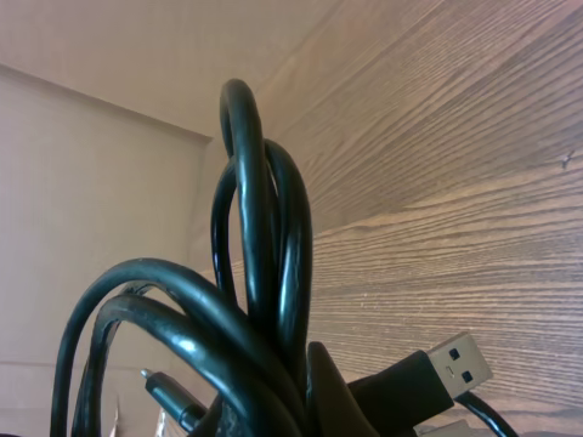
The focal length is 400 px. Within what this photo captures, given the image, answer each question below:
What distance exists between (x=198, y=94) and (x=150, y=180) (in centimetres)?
28.3

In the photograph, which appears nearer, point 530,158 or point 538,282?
point 538,282

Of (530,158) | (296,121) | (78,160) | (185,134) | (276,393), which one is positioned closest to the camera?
(276,393)

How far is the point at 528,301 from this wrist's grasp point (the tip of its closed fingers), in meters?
0.24

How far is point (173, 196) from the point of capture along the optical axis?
1058mm

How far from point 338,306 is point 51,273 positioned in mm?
726

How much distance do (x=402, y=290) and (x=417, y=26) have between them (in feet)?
0.96

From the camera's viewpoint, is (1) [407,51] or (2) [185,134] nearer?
(1) [407,51]

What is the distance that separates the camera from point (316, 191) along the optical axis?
54.6 cm

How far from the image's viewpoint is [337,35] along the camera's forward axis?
59.4 cm

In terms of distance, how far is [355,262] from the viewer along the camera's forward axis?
0.44 metres

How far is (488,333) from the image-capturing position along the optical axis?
288 mm

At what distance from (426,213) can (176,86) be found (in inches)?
27.33

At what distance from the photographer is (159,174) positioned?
1.05m

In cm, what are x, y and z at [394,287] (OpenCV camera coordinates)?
(9.9, 6.6, 38.1)

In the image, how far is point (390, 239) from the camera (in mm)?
399

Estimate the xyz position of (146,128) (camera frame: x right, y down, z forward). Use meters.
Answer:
(-0.387, -0.242, 1.058)

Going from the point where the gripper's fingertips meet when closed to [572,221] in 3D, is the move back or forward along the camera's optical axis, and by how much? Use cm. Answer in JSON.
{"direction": "forward", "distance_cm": 15.9}

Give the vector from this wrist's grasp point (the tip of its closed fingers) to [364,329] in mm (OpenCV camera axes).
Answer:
(74, 79, 308)

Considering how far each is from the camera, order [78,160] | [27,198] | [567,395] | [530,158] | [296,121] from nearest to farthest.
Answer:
[567,395] < [530,158] < [296,121] < [27,198] < [78,160]

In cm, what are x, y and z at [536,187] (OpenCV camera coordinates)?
(17.7, -2.2, 28.0)

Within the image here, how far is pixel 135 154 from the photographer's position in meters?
1.03

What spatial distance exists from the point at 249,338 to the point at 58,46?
93.0 cm

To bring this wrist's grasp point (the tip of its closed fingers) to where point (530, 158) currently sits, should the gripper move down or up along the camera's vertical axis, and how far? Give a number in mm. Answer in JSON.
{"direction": "up", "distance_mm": 79}

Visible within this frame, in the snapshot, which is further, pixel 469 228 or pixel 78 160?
pixel 78 160

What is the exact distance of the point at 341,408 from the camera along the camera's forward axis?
0.06m

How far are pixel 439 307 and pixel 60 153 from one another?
94.1cm
